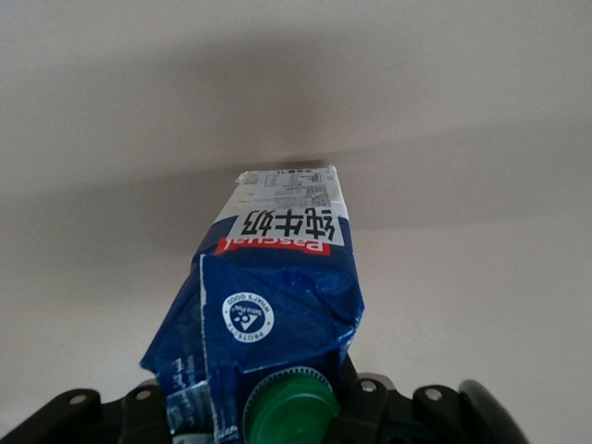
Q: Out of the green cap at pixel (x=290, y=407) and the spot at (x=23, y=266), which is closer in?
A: the green cap at pixel (x=290, y=407)
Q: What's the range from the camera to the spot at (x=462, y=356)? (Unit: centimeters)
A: approx. 42.7 centimeters
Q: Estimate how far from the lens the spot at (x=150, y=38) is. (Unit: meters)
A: approx. 0.259 meters
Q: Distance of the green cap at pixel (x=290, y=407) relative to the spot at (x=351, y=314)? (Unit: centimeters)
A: approx. 3.6 centimeters
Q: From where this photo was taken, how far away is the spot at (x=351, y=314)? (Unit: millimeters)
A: approx. 124 millimeters
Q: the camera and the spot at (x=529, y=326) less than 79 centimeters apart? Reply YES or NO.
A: YES
